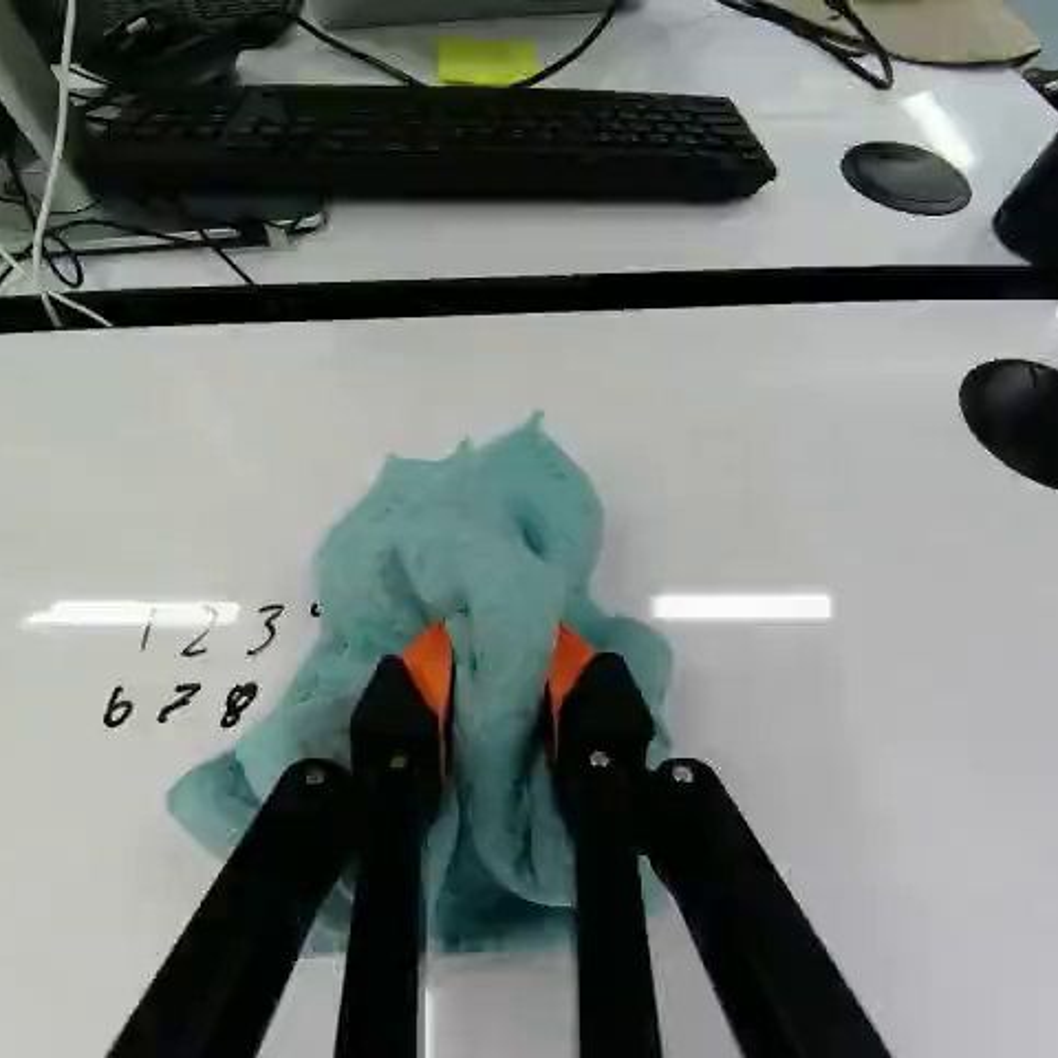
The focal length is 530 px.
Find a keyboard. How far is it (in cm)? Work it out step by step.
Position in the image: (353, 142)
Edge pixels: (91, 140), (761, 146)
Size in pixels = √((761 - 91)² + (146 - 140)²) = 670 px
Real size ≈ 42.6 cm
Depth = focal length × real size / size in pixels = 530 × 42.6 / 670 = 33.7 cm
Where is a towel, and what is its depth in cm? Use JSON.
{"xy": [477, 541], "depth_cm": 16.2}
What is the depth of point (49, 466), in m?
0.258
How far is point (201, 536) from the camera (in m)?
0.241
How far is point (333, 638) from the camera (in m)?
0.181
